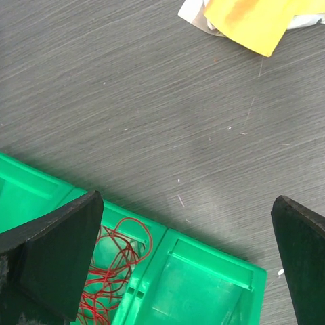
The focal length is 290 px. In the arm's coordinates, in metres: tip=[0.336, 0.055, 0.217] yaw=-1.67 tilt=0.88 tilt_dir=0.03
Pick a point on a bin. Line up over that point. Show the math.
Bin: pixel (192, 284)
Going straight down, the gripper lands at: (215, 179)
Offset right in the image ~ -0.029 m
Offset up in the image ~ -0.130 m
Image right, in the arm's axes = (cos(yaw), sin(yaw)) = (cos(-1.67), sin(-1.67)) = (-0.099, -0.995)
Image up, in the arm's axes = (-sin(yaw), cos(yaw)) = (0.995, -0.099)
Move = offset right * image right + offset up * image up = -0.029 * (-0.099, -0.995) + (-0.130) * (0.995, -0.099) = (-0.126, 0.042) m
New position = tip + move = (0.336, 0.055) + (-0.126, 0.042) = (0.210, 0.097) m
Length of the move = sqrt((-0.126)**2 + 0.042**2) = 0.133 m
Lined up before moving (within 0.02 m)? 0.133 >= 0.02, so no
